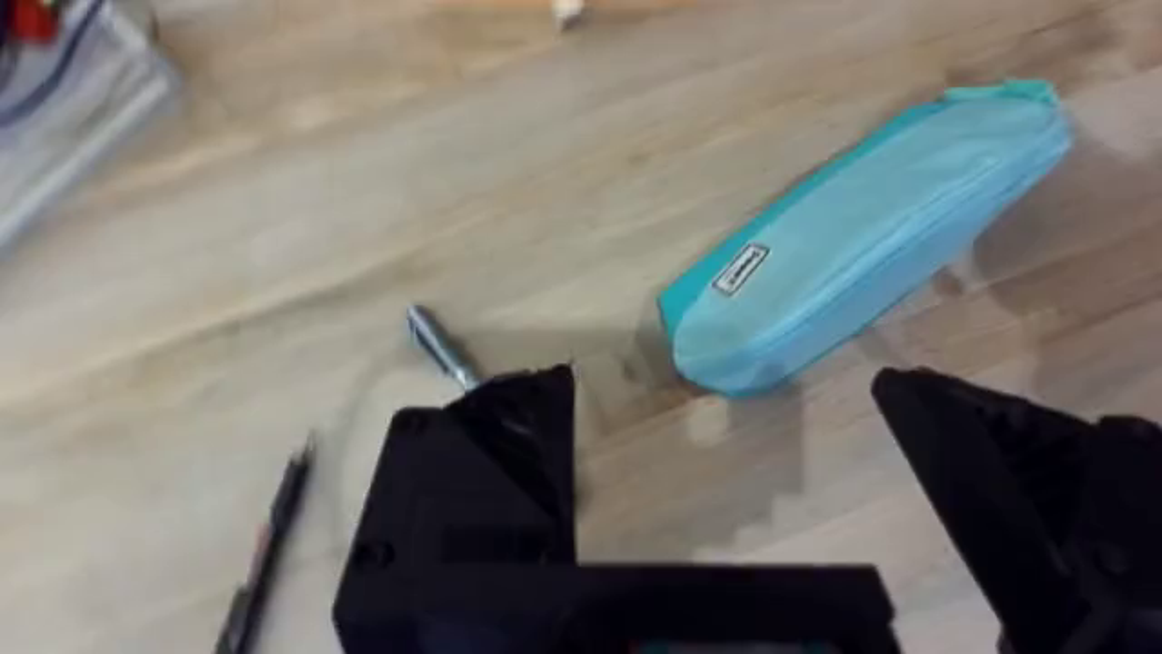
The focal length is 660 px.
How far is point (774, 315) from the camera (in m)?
0.306
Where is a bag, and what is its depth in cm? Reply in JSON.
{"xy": [863, 237], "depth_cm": 30.2}
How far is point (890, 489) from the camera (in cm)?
38.6
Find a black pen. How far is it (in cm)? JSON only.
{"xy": [264, 556], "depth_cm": 36.0}
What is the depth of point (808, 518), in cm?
38.2
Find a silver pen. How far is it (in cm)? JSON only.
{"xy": [442, 346], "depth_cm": 37.5}
